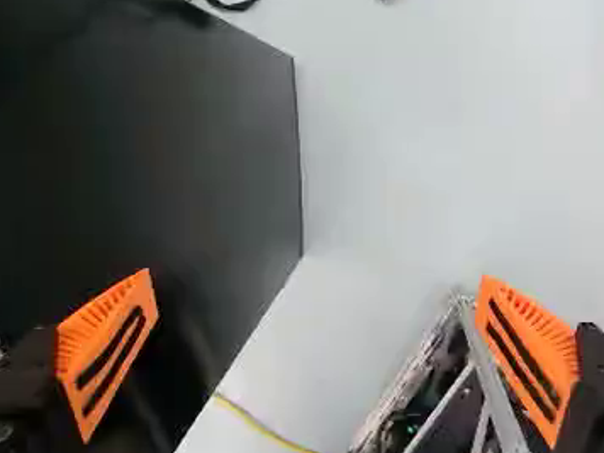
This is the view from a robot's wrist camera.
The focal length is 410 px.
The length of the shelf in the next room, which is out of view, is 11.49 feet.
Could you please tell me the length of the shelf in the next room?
11.49 feet
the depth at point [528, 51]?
0.779 m
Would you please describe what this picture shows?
Two orange slotted gripper fingers reach over a smooth pale surface beside a large dark panel-like area, with a yellow cord and a light-coloured frame near the bottom.
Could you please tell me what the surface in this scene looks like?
It is a smooth, pale surface, with a large dark area on the left.
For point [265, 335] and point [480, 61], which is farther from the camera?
point [265, 335]
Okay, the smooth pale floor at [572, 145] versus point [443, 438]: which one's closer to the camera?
point [443, 438]
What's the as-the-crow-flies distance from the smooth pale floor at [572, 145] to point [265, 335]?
0.828 m
